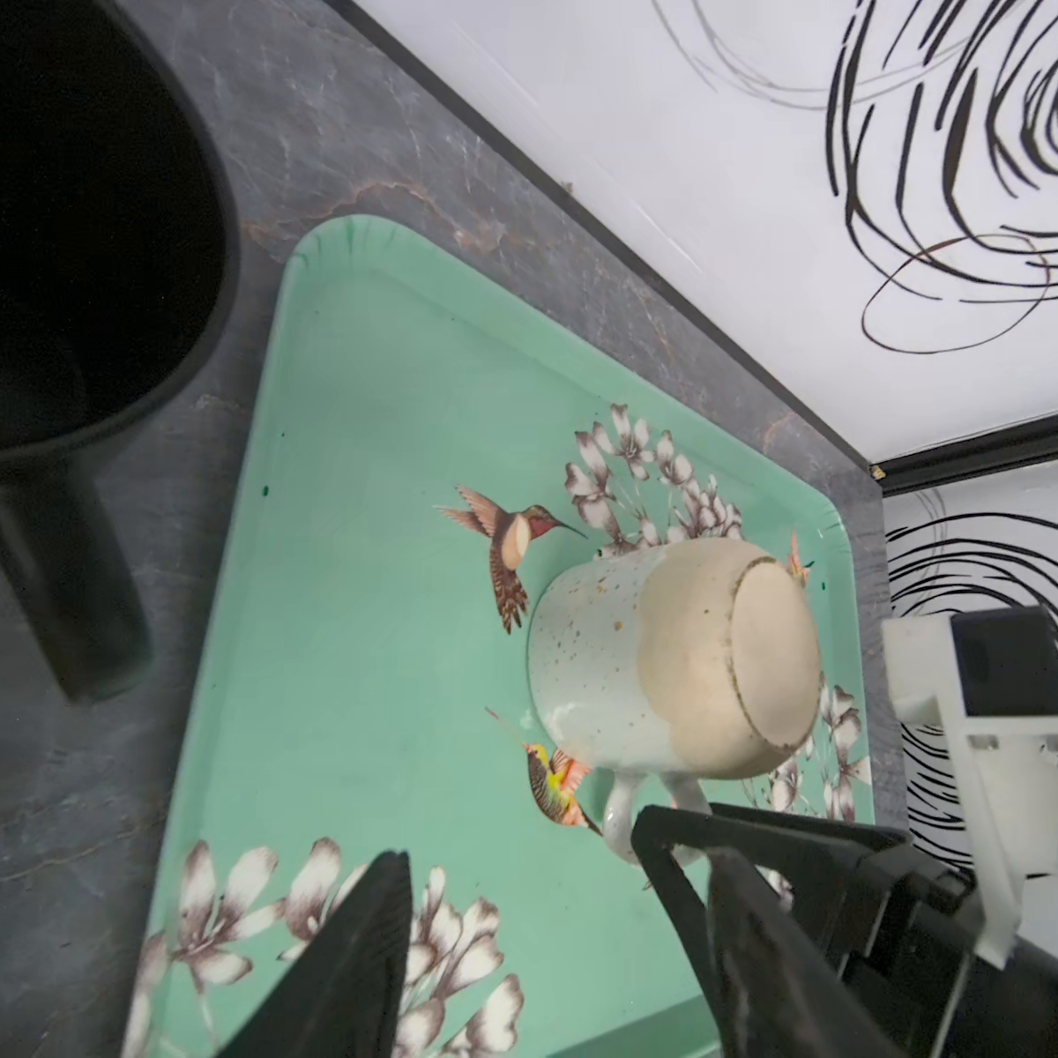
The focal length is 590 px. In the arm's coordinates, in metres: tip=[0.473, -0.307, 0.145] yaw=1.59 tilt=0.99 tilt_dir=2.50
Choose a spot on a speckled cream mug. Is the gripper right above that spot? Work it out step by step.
Speckled cream mug: pixel (674, 659)
Spot straight below the gripper: (269, 797)
Error right in the picture ≈ 0.104 m
Error up in the picture ≈ 0.039 m
Picture right, in the arm's axes = (cos(yaw), sin(yaw)) = (cos(1.59), sin(1.59)) = (-0.019, 1.000)
Picture up, in the arm's axes = (-sin(yaw), cos(yaw)) = (-1.000, -0.019)
Move = error right × picture right + error up × picture up = 0.104 × (-0.019, 1.000) + 0.039 × (-1.000, -0.019) = (-0.041, 0.103) m
New position = tip + move = (0.473, -0.307) + (-0.041, 0.103) = (0.432, -0.204) m
Distance to move = √((-0.041)² + 0.103²) = 0.111 m
Lined up (within 0.02 m)? 0.111 ≥ 0.02, so no
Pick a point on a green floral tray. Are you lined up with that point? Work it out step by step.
Green floral tray: pixel (361, 438)
Spot straight below the gripper: (269, 797)
Error right in the picture ≈ 0.019 m
Error up in the picture ≈ 0.118 m
Picture right, in the arm's axes = (cos(yaw), sin(yaw)) = (cos(1.59), sin(1.59)) = (-0.019, 1.000)
Picture up, in the arm's axes = (-sin(yaw), cos(yaw)) = (-1.000, -0.019)
Move = error right × picture right + error up × picture up = 0.019 × (-0.019, 1.000) + 0.118 × (-1.000, -0.019) = (-0.118, 0.017) m
New position = tip + move = (0.473, -0.307) + (-0.118, 0.017) = (0.355, -0.290) m
Distance to move = √((-0.118)² + 0.017²) = 0.119 m
Lined up (within 0.02 m)? 0.119 ≥ 0.02, so no
